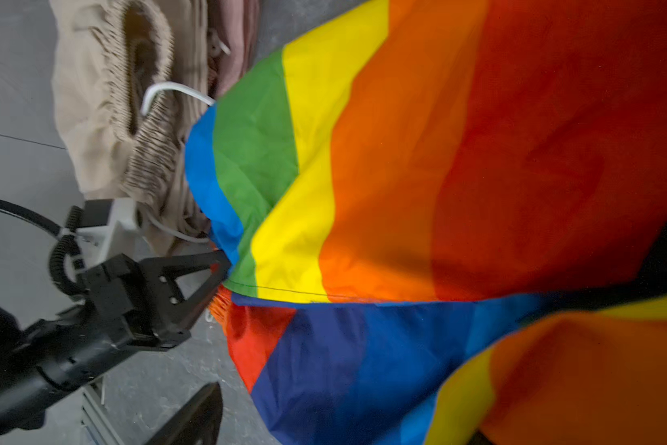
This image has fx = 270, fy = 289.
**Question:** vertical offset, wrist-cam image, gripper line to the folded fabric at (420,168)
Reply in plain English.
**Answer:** Approximately 5.7 centimetres up.

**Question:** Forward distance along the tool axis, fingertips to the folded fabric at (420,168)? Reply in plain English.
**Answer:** I'd say 7.3 centimetres.

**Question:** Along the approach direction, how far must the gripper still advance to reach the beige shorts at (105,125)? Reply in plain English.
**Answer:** Approx. 23.1 centimetres.

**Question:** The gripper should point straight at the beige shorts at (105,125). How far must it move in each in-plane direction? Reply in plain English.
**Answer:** Slide 22.4 centimetres left and 6.2 centimetres up.

